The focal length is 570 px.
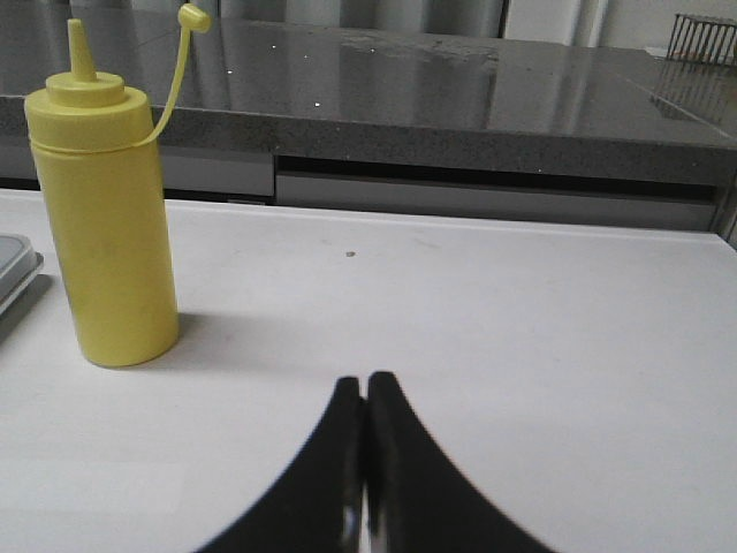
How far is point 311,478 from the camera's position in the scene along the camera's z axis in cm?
7.6

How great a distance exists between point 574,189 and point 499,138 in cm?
11.2

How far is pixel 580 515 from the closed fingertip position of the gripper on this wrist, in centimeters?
22.7

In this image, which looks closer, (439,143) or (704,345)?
(704,345)

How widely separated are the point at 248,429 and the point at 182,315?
126 mm

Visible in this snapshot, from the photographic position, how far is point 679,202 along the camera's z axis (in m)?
0.59

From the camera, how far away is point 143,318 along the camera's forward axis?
353mm

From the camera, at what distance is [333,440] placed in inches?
3.39

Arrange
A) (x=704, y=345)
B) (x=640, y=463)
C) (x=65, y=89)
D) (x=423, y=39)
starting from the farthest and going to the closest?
(x=423, y=39), (x=704, y=345), (x=640, y=463), (x=65, y=89)

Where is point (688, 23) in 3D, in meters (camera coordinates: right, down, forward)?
(0.541, -0.401, 0.958)

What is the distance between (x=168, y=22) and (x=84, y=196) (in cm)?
76.7

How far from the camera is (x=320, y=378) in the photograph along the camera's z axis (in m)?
0.37

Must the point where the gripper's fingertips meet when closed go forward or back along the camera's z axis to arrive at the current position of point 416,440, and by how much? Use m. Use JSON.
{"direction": "back", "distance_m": 0.030}

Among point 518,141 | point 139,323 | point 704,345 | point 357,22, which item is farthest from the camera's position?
point 357,22

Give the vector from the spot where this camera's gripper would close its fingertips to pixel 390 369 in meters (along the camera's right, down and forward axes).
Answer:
(0.014, 0.039, 0.264)

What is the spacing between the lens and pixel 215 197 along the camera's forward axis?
1.973 ft

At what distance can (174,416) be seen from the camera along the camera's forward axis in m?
0.33

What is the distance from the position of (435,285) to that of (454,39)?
0.68 meters

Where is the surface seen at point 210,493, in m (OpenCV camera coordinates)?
(-0.078, 0.117, 0.290)

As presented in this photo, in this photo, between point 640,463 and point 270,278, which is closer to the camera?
point 640,463

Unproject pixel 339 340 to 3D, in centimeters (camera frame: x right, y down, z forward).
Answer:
(-1.8, 5.5, 40.5)

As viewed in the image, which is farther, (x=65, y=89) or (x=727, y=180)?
(x=727, y=180)

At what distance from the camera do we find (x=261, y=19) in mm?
1090

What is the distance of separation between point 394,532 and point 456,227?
520 mm

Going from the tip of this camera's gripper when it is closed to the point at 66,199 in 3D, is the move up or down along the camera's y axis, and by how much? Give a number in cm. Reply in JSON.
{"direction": "up", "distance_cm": 6.6}

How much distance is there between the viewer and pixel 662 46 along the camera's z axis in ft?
3.46

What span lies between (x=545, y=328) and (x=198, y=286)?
272 mm
